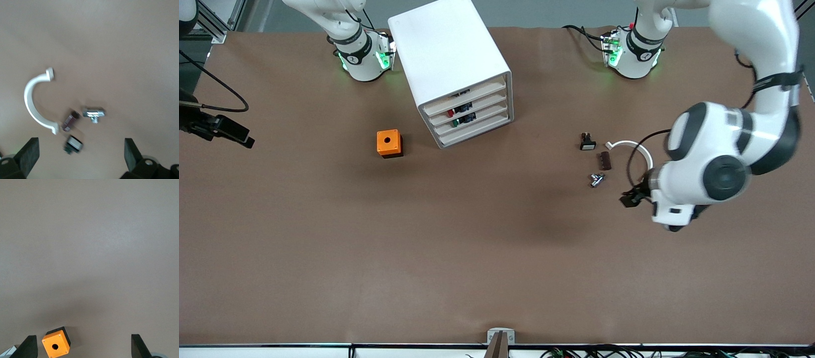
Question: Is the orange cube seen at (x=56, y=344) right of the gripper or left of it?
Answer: Left

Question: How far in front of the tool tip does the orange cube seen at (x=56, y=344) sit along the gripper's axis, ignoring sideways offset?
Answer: Roughly 0.370 meters

